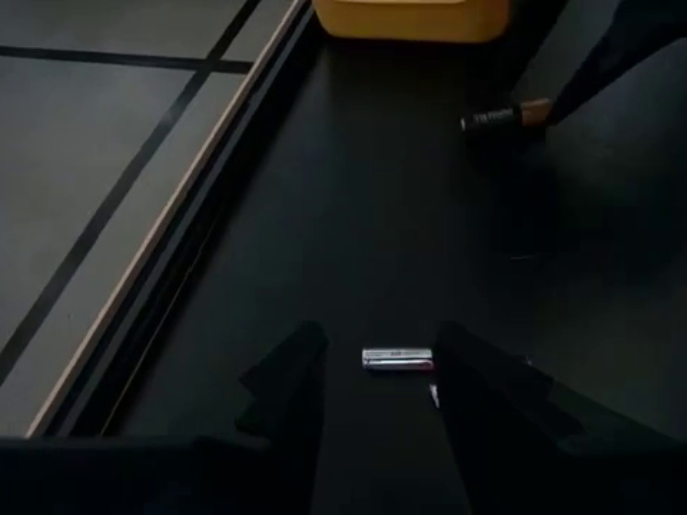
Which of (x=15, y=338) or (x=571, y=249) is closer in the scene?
(x=571, y=249)

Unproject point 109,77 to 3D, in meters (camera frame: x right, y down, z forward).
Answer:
(-0.948, -0.727, 1.844)

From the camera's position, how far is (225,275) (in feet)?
0.838

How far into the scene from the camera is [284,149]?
0.975 ft

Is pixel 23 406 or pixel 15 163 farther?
pixel 15 163

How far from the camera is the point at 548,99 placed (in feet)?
0.912

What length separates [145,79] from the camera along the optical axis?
179.4 centimetres

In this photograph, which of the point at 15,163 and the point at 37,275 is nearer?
the point at 37,275

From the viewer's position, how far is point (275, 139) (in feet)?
0.995

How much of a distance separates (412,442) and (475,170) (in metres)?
0.149

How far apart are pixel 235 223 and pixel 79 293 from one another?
4.155 feet

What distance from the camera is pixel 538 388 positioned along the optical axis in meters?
0.071

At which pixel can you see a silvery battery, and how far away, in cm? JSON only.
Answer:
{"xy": [398, 356], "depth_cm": 20.7}

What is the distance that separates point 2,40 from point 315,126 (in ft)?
8.653

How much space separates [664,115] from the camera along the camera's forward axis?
0.257m

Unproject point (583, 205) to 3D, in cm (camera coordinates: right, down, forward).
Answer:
(12.1, -2.6, 23.7)

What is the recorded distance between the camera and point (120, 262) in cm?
135.0

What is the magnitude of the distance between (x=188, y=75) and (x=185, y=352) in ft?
5.802
